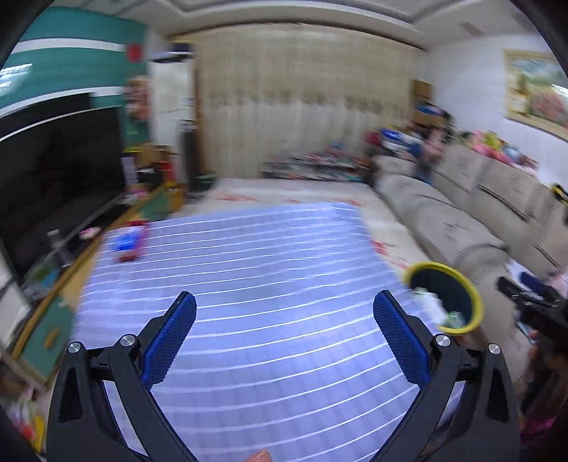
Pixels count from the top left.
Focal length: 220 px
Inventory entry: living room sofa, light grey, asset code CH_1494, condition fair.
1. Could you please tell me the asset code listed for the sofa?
CH_1494
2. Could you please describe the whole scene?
A living room is seen between the two dark jaws of a gripper, with a table covered by a pale purple-blue cloth with white lines in the middle. A large black TV stands on the left, and a light grey sofa with colourful items along its back runs down the right side. Pale curtains hang at the far end of the room.
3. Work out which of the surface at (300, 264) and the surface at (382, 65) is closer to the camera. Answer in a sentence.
Looking at the surface at (300, 264) and the surface at (382, 65), what sits nearer the lens is the surface at (300, 264).
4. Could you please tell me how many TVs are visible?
There is one TV.
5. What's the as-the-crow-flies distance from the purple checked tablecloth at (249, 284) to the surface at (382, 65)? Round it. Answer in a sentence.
A straight line from the purple checked tablecloth at (249, 284) to the surface at (382, 65) would be 322 centimeters long.
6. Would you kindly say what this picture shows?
It shows a gripper's view of a cluttered living room with a cloth-covered table, a TV, a sofa and curtains.
